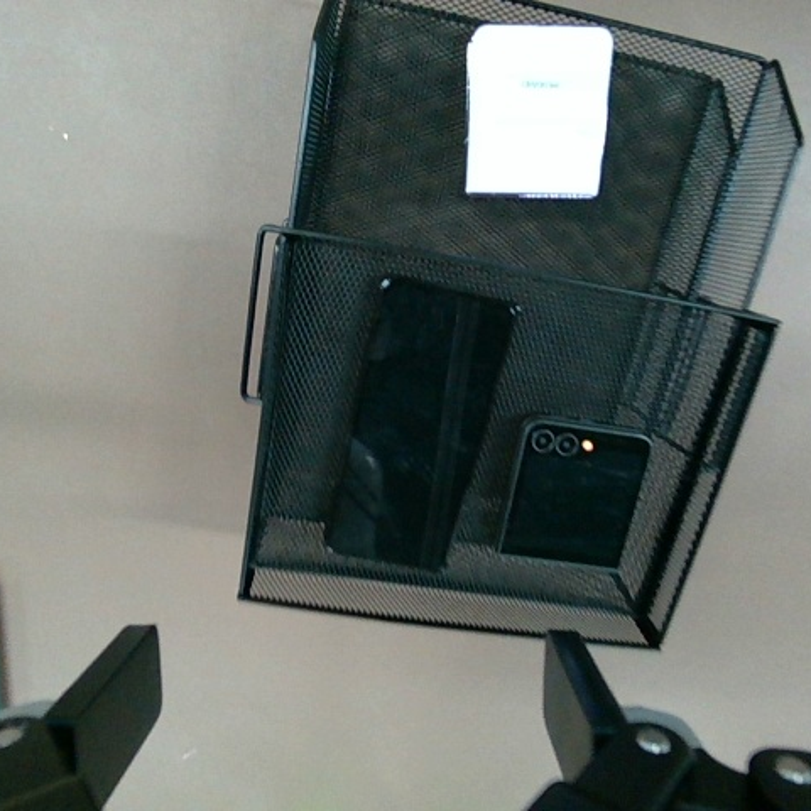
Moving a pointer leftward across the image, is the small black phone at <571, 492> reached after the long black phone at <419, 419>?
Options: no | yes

no

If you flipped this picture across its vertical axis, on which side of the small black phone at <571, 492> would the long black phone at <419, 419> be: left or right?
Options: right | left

right

